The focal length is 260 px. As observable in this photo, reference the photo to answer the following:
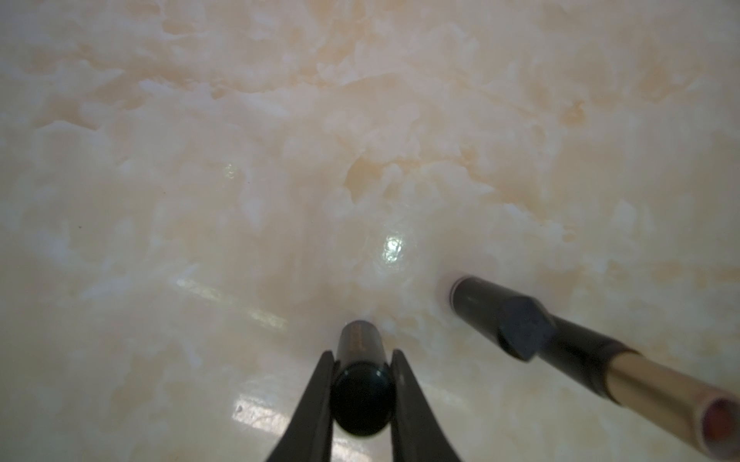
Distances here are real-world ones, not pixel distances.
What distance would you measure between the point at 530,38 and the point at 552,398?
168 millimetres

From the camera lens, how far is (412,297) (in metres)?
0.123

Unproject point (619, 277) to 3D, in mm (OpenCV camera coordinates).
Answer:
(131, 26, 131)

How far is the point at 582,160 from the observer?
0.433ft

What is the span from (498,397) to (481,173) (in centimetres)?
10.1

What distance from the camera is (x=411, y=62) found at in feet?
0.419

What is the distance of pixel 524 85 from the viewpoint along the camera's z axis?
0.431ft

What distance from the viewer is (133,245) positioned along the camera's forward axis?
11.5 centimetres

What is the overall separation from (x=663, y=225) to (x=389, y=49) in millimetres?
164

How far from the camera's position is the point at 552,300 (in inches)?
5.02

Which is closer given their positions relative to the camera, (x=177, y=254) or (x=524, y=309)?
(x=524, y=309)

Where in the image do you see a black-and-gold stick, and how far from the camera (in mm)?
(520, 328), 86 mm

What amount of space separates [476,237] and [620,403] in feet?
0.233

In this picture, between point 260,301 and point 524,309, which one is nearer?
point 524,309

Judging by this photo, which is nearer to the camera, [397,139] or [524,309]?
[524,309]

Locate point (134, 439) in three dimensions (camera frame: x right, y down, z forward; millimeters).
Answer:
(-98, 88, 112)

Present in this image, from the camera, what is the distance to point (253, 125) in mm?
121

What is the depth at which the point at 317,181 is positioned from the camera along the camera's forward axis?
122 millimetres
